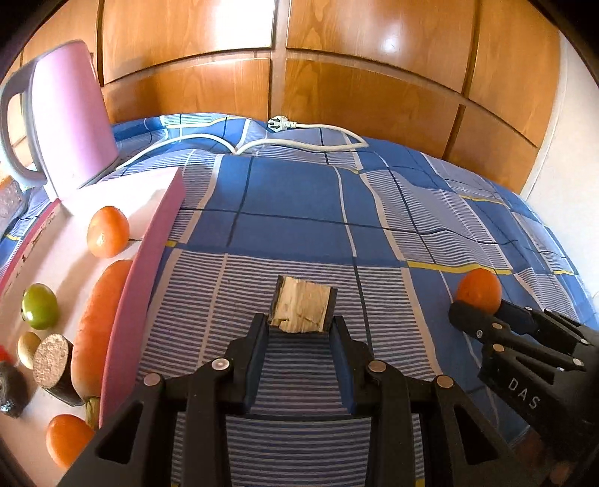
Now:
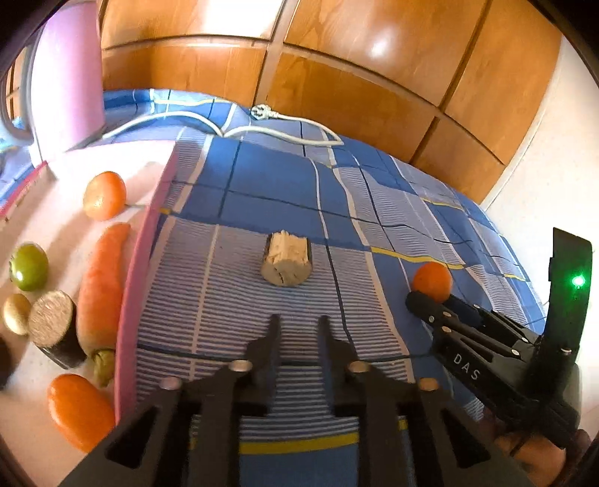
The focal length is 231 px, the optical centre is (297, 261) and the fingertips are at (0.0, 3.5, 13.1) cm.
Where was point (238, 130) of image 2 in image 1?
[251, 145]
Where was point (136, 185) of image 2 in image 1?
[144, 216]
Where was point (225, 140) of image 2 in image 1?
[236, 158]
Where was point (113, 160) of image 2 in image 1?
[121, 192]
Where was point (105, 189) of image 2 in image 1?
[105, 226]
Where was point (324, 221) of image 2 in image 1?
[351, 235]
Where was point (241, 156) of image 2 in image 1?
[254, 173]
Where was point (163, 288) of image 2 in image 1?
[164, 330]
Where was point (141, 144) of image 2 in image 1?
[147, 173]
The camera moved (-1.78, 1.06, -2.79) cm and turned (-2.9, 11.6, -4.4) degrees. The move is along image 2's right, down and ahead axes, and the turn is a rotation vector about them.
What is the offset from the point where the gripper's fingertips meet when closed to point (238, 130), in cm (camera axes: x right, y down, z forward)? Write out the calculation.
Match in image 1: (251, 145)
Lens distortion: too large to triangulate
Estimated depth ≈ 24.1 cm
Right of the camera ≈ -7.1 cm
Down from the camera ≈ -15.8 cm
Offset = (right, down, depth) - fingertips = (-7.1, -15.8, 24.1) - (0.0, 3.5, 13.1) = (-7.1, -19.3, 11.0) cm
Between the fingers? no
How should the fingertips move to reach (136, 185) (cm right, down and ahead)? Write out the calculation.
Match in image 1: (144, 216)
Lens distortion: too large to triangulate
Estimated depth ≈ 16.5 cm
Right of the camera ≈ -14.7 cm
Down from the camera ≈ -6.9 cm
Offset = (right, down, depth) - fingertips = (-14.7, -6.9, 16.5) - (0.0, 3.5, 13.1) = (-14.7, -10.4, 3.4) cm
Between the fingers? no
